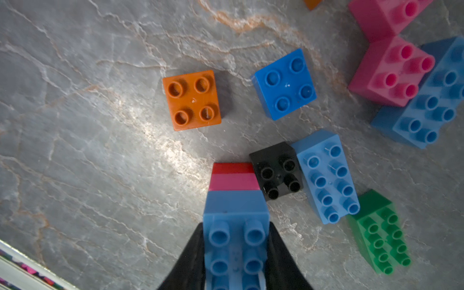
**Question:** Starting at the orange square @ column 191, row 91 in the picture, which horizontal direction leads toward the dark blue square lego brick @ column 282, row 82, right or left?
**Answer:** right

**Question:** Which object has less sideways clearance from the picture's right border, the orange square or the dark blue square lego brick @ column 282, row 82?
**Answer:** the dark blue square lego brick

